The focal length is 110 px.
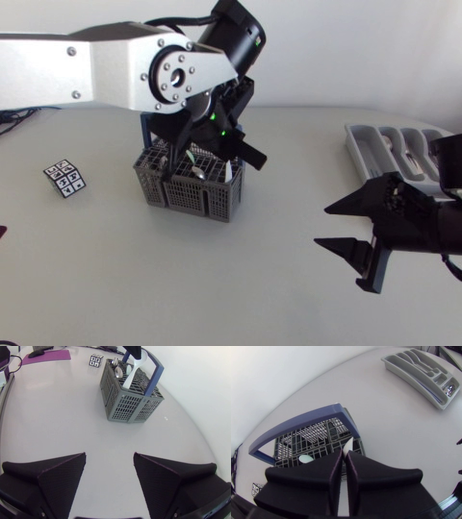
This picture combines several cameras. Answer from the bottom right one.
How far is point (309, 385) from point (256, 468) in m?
0.525

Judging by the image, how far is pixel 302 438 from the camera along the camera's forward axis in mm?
252

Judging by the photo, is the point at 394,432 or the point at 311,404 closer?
the point at 394,432

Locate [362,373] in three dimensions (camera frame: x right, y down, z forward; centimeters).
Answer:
(7.7, -28.2, 46.6)

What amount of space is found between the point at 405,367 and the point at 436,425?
30.2 centimetres

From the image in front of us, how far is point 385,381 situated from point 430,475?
396mm

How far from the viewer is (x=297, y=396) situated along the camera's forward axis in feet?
1.703

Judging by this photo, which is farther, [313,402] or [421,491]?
[313,402]

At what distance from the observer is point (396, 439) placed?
30.1 centimetres

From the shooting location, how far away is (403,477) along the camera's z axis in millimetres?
41

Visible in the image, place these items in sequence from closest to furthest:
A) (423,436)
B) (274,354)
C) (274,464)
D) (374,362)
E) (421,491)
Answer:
(421,491) → (274,464) → (423,436) → (274,354) → (374,362)

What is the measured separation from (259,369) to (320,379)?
1.113 ft

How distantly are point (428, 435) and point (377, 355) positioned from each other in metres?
0.535

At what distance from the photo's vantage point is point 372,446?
314 millimetres

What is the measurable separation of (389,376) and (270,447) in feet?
2.098

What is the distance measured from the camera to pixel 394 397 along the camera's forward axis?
0.364 metres

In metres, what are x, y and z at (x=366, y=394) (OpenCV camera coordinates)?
(0.081, -0.148, 0.402)

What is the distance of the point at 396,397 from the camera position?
14.28 inches

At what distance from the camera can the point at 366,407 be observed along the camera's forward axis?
0.376 metres

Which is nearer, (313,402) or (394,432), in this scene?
(394,432)

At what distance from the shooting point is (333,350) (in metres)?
0.474

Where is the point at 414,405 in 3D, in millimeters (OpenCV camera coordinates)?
(244, -93, 330)

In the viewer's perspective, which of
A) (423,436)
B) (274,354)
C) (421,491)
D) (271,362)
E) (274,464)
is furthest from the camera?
(271,362)
